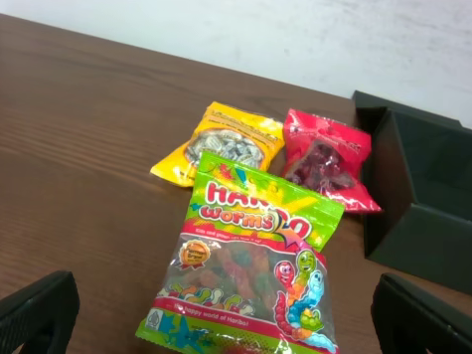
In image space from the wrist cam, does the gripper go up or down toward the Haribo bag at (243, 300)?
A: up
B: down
B
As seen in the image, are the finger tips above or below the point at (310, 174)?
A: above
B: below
B
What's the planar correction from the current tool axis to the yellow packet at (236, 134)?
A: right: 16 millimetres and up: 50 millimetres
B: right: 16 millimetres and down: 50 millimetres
B
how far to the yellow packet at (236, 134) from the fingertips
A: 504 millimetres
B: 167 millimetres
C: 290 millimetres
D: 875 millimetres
C
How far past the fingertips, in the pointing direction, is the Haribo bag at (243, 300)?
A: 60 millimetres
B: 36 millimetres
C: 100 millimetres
C
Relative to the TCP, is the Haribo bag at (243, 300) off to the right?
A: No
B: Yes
B
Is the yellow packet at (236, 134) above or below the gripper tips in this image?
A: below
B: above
B
